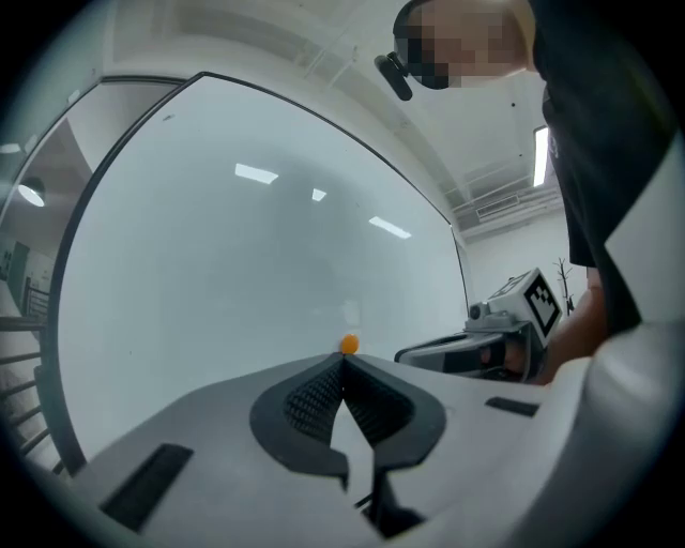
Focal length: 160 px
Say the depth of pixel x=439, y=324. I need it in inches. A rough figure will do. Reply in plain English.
Seen from the camera, pixel x=439, y=324 lies at a depth of 18 in.
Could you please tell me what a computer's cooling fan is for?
It moves air through the computer to carry heat away from its components.
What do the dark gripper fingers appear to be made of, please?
They appear to be made of black plastic or rubber.
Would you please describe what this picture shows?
This wide-angle view shows a gripper with dark, textured fingers in front of a large whiteboard, with a small orange object near the fingertips and a person in dark clothing on the right holding a device with a black-and-white square marker.
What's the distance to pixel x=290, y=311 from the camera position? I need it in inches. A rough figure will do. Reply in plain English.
From where the picture was taken, pixel x=290, y=311 is about 8 in away.
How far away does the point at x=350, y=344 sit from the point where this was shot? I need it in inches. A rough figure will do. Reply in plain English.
Seen from the camera, the point at x=350, y=344 lies at a depth of 9 in.
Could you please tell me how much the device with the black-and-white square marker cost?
I'm afraid the photo can't tell me what that device cost.
